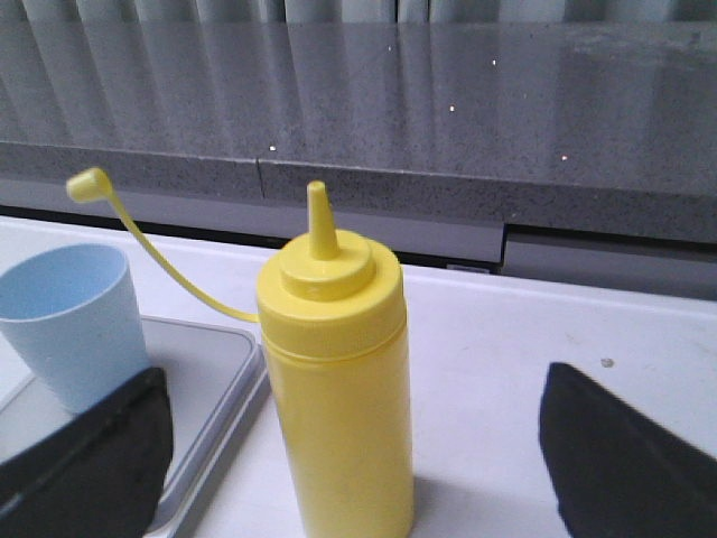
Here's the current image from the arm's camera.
Prompt: Now determine: the spot at pixel (691, 447) or the spot at pixel (22, 373), which is farther from the camera? Tell me briefly.
Response: The spot at pixel (22, 373) is farther.

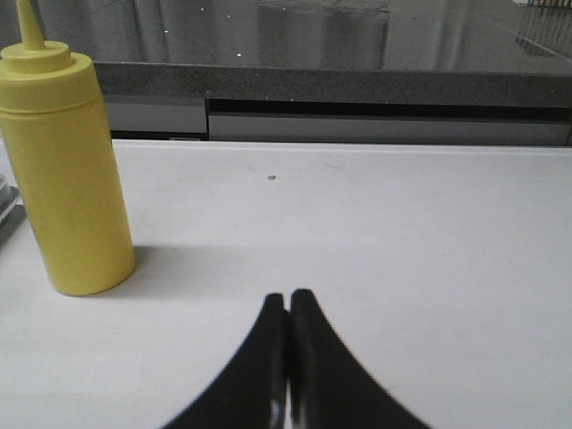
Prompt: Now determine: the spot at pixel (73, 363) or the spot at pixel (427, 165), which is farther from the camera? Tell me briefly.
Response: The spot at pixel (427, 165) is farther.

